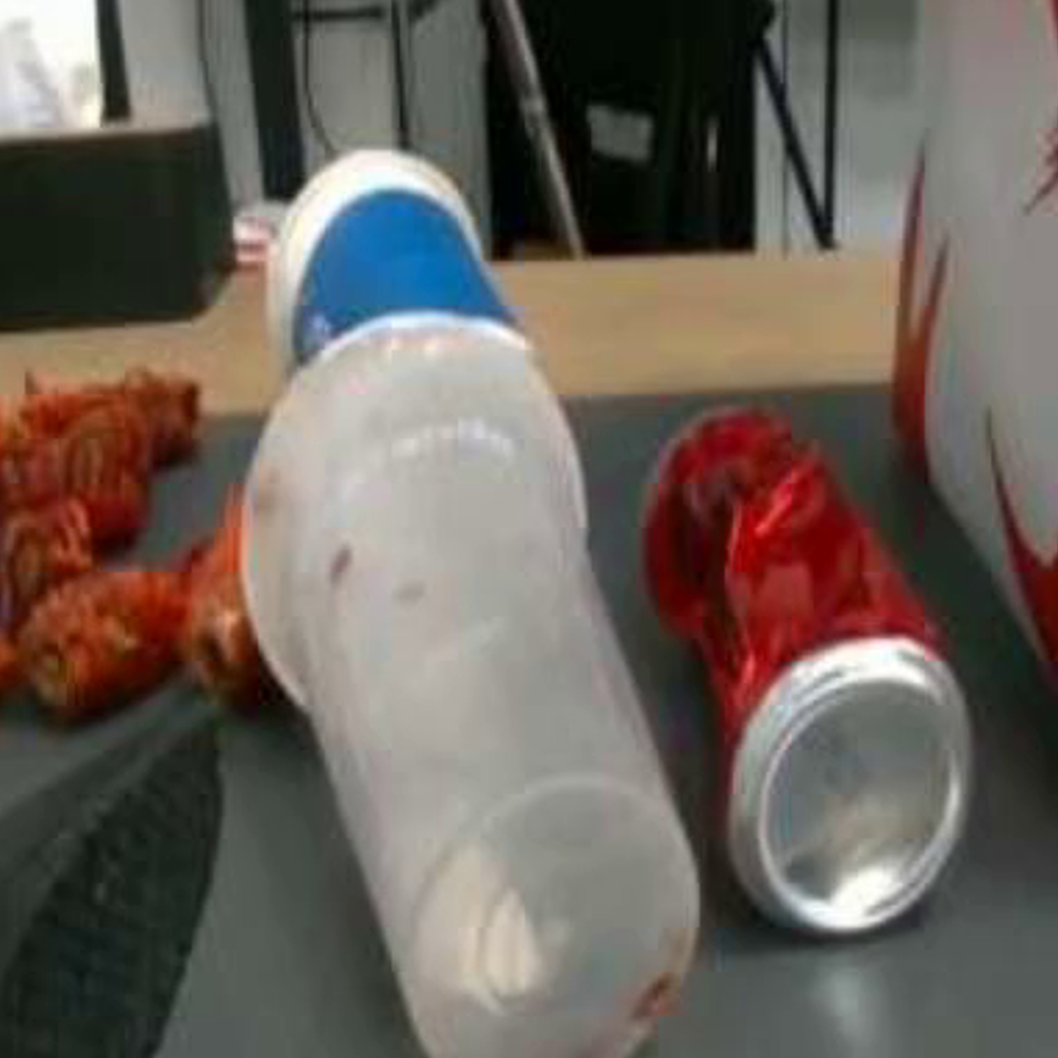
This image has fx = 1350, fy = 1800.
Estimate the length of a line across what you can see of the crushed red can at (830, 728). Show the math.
Physical span ≈ 13.7 cm
Edges: (735, 412), (888, 920)
Span in the image = sqrt((888 - 735)^2 + (920 - 412)^2) = 531 px
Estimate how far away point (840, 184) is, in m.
2.736
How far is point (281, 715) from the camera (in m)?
0.389
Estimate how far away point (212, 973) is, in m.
0.297
